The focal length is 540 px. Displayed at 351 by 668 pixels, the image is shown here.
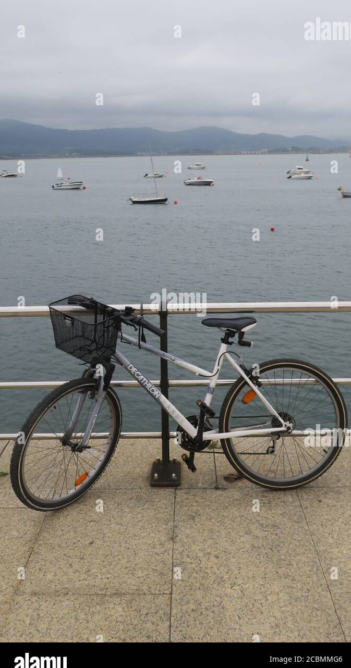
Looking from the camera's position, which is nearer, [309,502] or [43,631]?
[43,631]

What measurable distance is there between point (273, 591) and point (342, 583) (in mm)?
355

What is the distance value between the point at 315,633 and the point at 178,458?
1663 millimetres

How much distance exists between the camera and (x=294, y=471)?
12.2 ft

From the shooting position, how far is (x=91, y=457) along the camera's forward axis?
3.84 meters

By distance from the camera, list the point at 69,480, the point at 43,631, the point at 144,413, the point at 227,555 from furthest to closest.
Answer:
the point at 144,413 → the point at 69,480 → the point at 227,555 → the point at 43,631

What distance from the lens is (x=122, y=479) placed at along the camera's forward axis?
3.65 metres

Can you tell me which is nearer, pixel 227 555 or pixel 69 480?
pixel 227 555

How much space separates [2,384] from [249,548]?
6.68ft

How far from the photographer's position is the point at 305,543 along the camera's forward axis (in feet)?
9.80

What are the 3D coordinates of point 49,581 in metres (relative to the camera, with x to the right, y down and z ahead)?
(-0.63, 1.24, 2.75)

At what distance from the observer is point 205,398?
345 cm

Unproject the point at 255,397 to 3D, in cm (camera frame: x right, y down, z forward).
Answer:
(49, 39, 334)

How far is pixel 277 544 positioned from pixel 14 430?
40.7ft

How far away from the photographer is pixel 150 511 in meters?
3.29

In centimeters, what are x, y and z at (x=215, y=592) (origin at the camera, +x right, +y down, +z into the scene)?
(19, 125, 265)

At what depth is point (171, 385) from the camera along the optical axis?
12.8ft

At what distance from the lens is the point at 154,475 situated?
3610 mm

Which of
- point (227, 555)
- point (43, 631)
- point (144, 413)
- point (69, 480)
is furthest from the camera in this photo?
point (144, 413)

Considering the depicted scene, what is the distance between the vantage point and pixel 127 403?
15.1 metres

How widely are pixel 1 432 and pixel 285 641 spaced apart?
41.2ft

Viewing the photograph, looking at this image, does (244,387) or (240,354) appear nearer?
(244,387)
